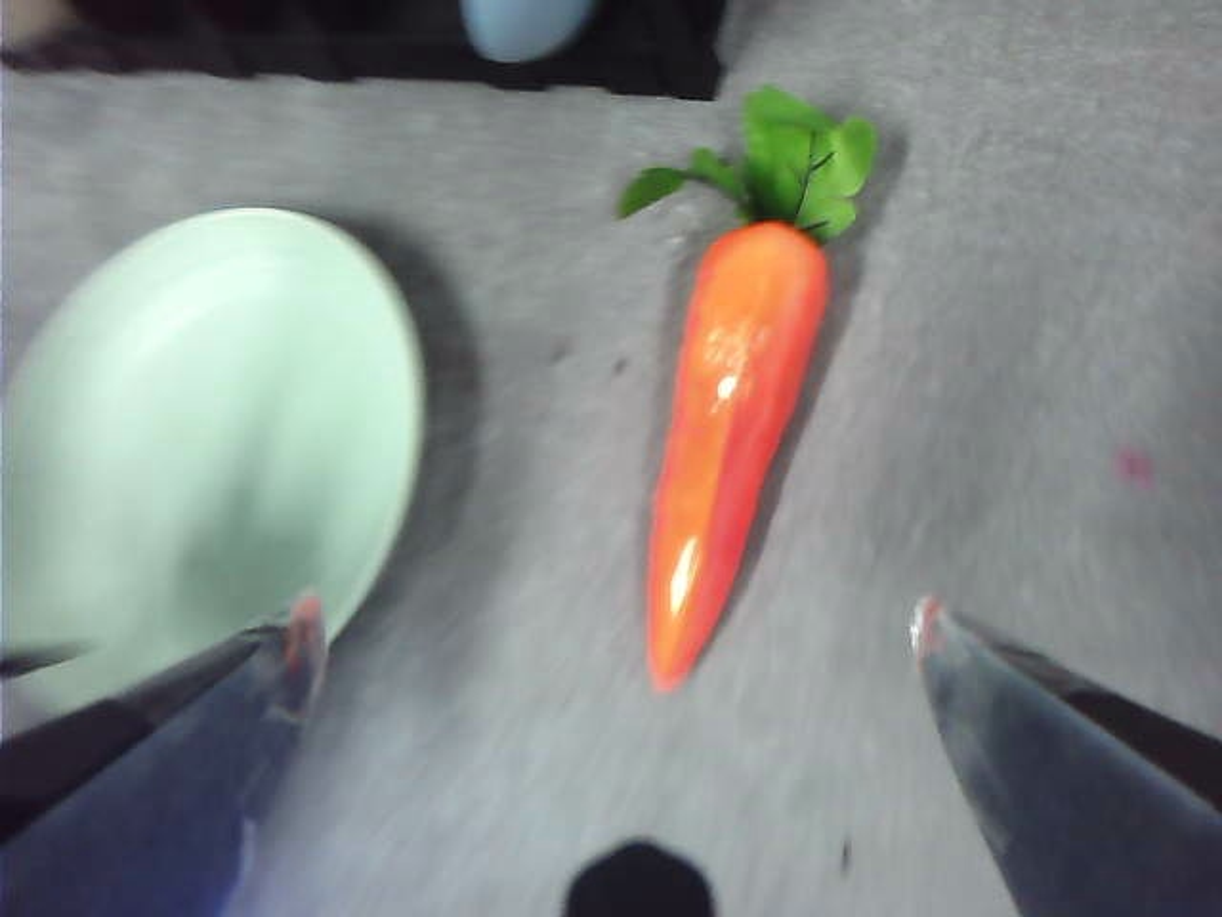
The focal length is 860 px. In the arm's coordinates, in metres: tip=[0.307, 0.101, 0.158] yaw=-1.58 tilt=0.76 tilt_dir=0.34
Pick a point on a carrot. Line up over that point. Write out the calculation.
Carrot: at (730, 430)
Where the gripper would land: (764, 685)
Error right in the picture: about -0.002 m
Error up in the picture: about 0.070 m
Picture right, in the arm's axes = (cos(yaw), sin(yaw)) = (cos(-1.58), sin(-1.58)) = (-0.009, -1.000)
Picture up, in the arm's axes = (-sin(yaw), cos(yaw)) = (1.000, -0.009)
Move = error right * picture right + error up * picture up = -0.002 * (-0.009, -1.000) + 0.070 * (1.000, -0.009) = (0.070, 0.001) m
Goal = tip + move = (0.307, 0.101) + (0.070, 0.001) = (0.377, 0.102) m
Distance to move = sqrt(0.070^2 + 0.001^2) = 0.070 m
Already lined up (within 0.02 m)? 0.070 >= 0.02, so no
